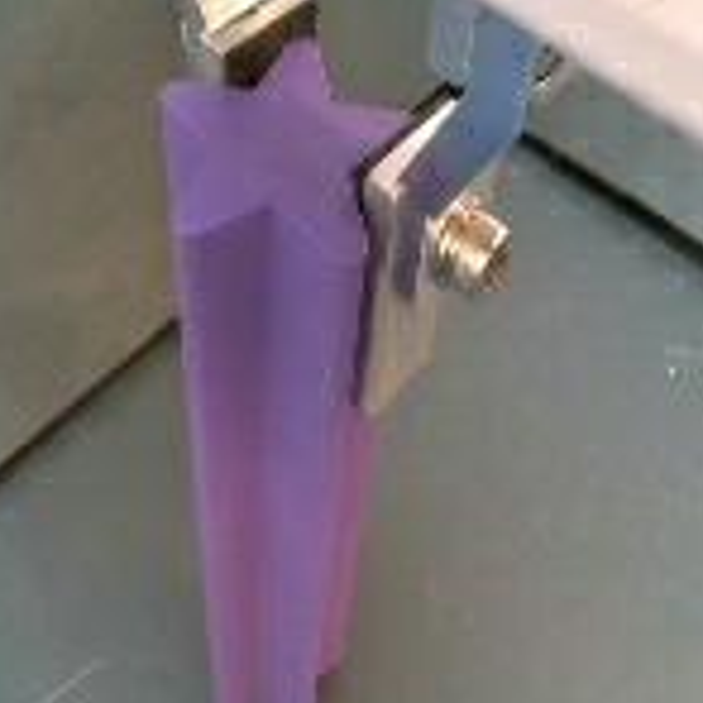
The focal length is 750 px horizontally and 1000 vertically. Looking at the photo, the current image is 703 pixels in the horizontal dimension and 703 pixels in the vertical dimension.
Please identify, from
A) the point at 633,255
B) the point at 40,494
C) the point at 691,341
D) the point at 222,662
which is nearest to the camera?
the point at 222,662

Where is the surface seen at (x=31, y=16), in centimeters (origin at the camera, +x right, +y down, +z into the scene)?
(-11.8, -9.3, 27.3)

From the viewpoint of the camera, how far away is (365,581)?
25.2cm

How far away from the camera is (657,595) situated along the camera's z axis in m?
0.255

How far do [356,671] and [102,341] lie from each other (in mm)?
136

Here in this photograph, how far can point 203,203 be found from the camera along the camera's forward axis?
0.406 feet

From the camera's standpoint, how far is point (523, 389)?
0.987 ft

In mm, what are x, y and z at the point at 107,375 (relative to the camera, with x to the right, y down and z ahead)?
(-98, 7, 293)

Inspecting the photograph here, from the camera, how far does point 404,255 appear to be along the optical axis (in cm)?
12.5

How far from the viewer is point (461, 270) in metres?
0.120

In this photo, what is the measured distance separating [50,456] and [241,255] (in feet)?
0.579

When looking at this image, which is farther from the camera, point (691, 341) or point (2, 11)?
point (691, 341)

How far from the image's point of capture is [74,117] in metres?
0.281

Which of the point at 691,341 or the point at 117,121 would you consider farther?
the point at 691,341

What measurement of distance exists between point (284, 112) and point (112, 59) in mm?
183

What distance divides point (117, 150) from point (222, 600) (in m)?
0.159

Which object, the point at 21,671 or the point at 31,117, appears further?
the point at 31,117

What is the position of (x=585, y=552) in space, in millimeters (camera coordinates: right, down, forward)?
(80, 52, 262)

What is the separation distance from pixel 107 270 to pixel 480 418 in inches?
5.90

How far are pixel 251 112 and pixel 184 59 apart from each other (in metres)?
0.191

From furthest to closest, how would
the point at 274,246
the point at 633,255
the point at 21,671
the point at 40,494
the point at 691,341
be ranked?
the point at 633,255, the point at 691,341, the point at 40,494, the point at 21,671, the point at 274,246

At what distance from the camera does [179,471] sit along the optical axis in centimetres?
27.2

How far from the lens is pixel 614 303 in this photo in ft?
1.078
